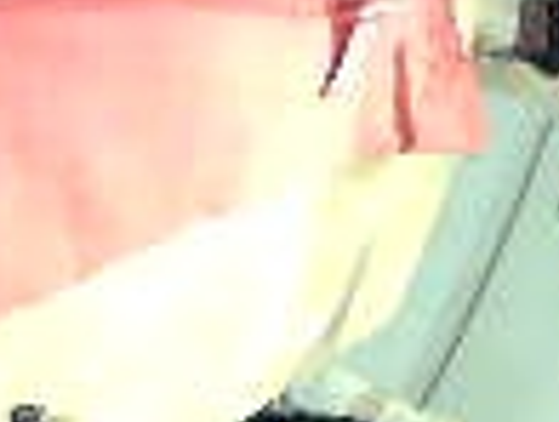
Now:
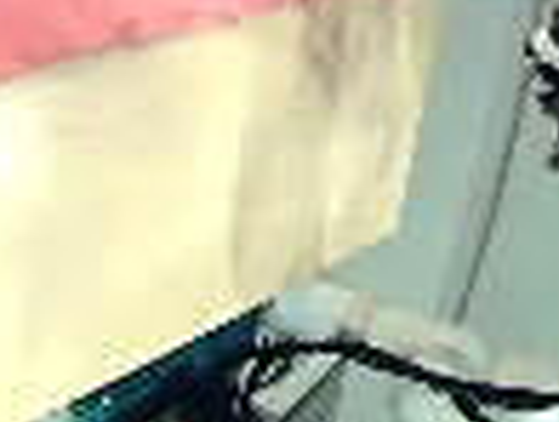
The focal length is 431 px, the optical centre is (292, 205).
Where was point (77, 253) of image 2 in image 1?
[188, 362]
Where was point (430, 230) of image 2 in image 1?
[413, 311]
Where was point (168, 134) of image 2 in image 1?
[275, 259]
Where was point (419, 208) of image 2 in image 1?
[406, 288]
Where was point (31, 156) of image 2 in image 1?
[182, 288]
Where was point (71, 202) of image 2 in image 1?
[197, 321]
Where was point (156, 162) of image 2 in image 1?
[261, 283]
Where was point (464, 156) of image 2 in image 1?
[457, 248]
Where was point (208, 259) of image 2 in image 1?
[269, 356]
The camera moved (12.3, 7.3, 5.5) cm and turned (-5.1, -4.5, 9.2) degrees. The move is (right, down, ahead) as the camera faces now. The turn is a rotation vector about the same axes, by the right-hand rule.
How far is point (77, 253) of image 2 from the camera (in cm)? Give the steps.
Same point in image 1: (188, 362)
Lens distortion: too large to triangulate
Depth ≈ 30.4 cm
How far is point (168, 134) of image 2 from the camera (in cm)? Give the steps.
Same point in image 1: (275, 259)
Lens distortion: small
With the camera's turn undone = (275, 259) rotated by (5.1, 4.5, -9.2) degrees = (314, 220)
Parallax in x = 314 - 168 = 146 px
Pixels from centre = 314 - 292 = 22 px
Depth = (focal length * move right - pixels from centre * move ahead) / parallax = (431 * 12.3 - 22 * 5.5) / 146 = (5301.3 - 121) / 146 = 5180.3 / 146 = 35.5 cm
